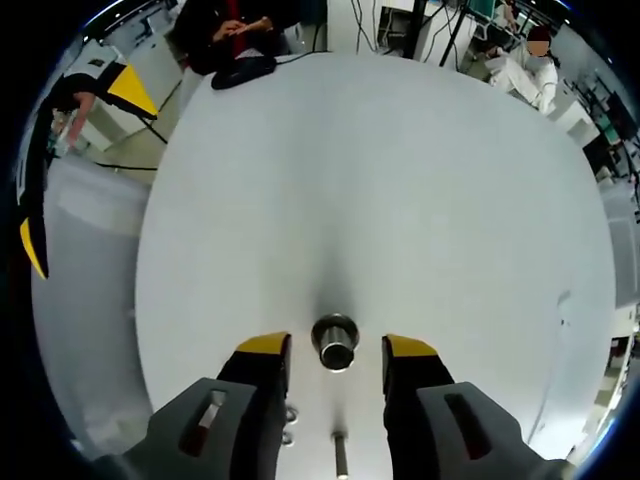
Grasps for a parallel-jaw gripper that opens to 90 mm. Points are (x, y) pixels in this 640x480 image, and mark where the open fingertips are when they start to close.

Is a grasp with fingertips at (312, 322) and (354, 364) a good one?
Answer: Yes

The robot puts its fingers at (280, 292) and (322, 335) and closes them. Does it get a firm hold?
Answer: No

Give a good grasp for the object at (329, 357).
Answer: [[305, 322], [369, 353]]

